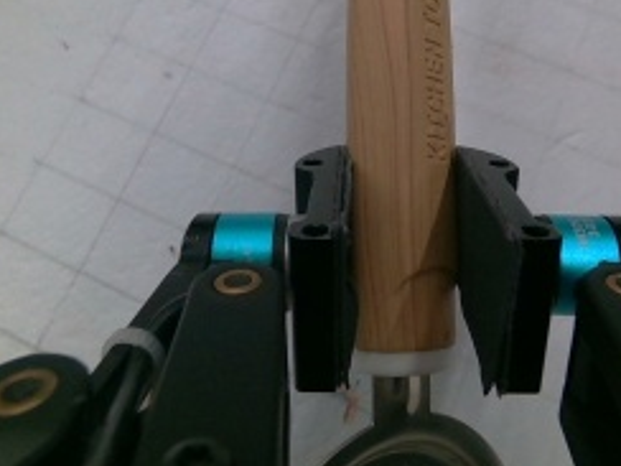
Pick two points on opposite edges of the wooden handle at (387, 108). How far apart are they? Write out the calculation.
Actual span ~ 1.6 cm
Edge pixels: (349, 108), (451, 108)
Apparent span = 451 - 349 = 102 px
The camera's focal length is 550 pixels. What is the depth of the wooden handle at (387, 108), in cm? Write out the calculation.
Distance from the camera = focal length * actual span / apparent span = 550 * 1.6 / 102 = 8.6 cm
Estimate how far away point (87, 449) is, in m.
0.05
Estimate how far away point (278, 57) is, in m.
0.15
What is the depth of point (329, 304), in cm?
7.2
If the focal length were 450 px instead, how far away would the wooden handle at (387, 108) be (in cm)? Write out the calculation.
Distance from the camera = focal length * actual span / apparent span = 450 * 1.6 / 102 = 7.1 cm
